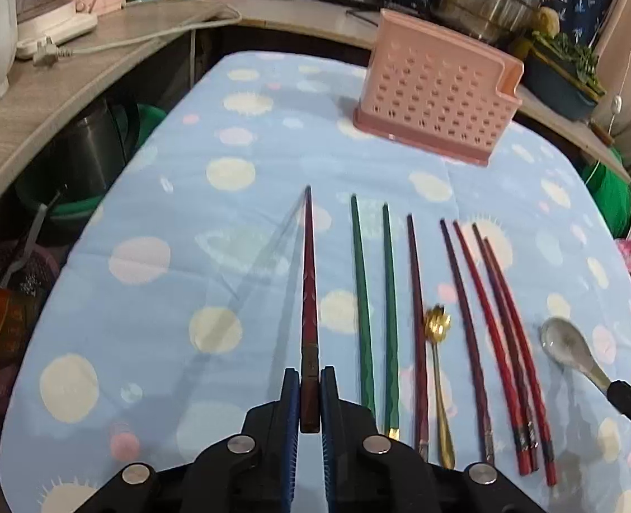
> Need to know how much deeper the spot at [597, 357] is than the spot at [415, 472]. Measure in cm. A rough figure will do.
approx. 20 centimeters
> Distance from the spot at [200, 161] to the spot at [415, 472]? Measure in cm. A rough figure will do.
approx. 31 centimeters
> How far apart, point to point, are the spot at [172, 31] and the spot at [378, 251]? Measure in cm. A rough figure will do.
approx. 39 centimeters
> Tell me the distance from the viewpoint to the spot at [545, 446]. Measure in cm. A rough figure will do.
approx. 19 centimeters
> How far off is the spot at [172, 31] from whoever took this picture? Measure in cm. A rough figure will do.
approx. 36 centimeters
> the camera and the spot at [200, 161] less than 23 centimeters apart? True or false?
false
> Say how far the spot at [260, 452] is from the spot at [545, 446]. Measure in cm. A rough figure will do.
approx. 25 centimeters
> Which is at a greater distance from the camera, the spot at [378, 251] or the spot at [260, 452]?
the spot at [378, 251]
